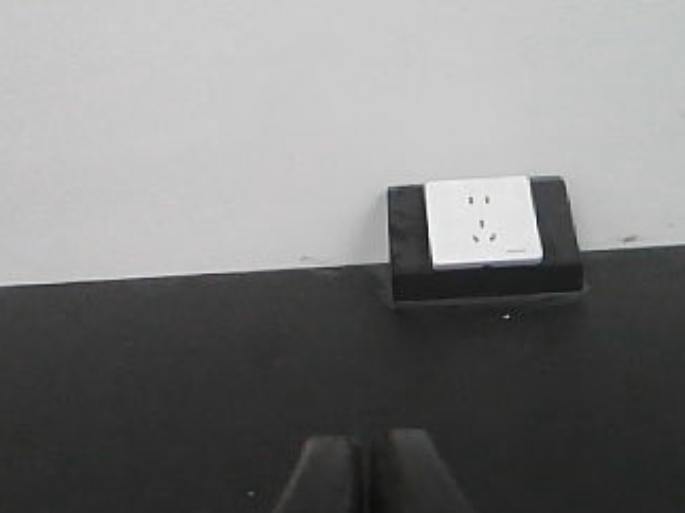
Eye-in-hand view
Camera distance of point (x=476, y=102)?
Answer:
83.1 cm.
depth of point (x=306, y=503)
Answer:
9.9 cm.
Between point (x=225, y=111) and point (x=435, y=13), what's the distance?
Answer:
18.2 cm.
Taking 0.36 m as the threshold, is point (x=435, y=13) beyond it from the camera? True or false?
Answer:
True.
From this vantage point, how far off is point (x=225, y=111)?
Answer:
83.3 cm.
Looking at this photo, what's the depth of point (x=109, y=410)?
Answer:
65.2 cm.
